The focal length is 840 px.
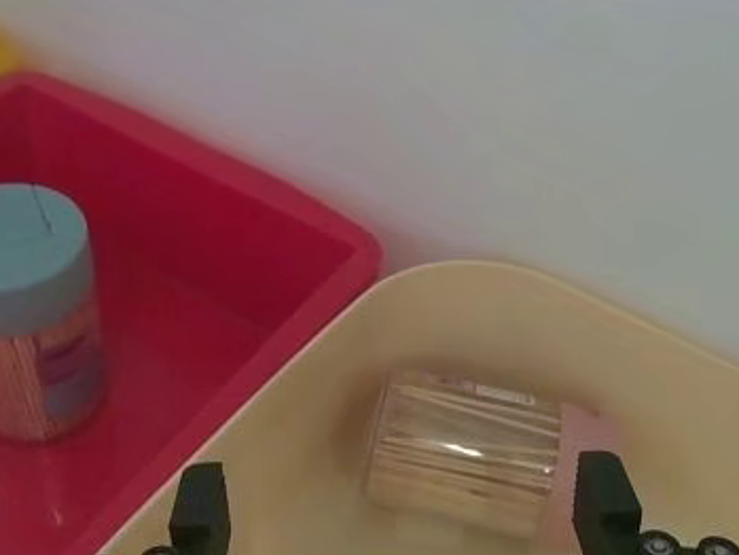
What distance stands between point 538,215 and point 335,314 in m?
0.078

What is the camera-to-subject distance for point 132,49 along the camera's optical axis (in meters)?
0.334

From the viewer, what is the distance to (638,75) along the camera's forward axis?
0.238 meters

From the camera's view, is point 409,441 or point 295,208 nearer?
point 409,441

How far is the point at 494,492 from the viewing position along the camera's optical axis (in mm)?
259

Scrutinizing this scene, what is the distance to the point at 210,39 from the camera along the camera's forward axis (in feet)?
1.023

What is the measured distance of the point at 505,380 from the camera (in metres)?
0.299

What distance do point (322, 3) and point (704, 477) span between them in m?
0.206

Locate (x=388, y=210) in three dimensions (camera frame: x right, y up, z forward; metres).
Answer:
(0.007, 0.025, 0.311)

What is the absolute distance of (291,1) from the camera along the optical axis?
0.937 feet

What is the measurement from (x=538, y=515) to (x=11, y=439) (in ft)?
0.594

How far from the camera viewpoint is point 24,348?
25.3 cm

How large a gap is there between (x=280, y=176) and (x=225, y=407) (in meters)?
0.126

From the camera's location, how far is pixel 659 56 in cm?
23.1

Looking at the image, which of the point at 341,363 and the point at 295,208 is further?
the point at 295,208

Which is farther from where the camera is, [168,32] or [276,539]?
[168,32]

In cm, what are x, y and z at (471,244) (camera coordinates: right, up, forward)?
(3.6, 1.2, 30.1)

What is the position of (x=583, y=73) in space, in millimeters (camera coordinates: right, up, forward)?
(63, 60, 247)

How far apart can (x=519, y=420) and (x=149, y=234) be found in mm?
168

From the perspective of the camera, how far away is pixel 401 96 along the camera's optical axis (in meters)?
0.284

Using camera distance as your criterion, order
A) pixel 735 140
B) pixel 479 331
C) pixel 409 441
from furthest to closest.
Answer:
pixel 479 331
pixel 409 441
pixel 735 140

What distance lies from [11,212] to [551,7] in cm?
17.3

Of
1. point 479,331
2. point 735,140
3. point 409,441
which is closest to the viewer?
point 735,140
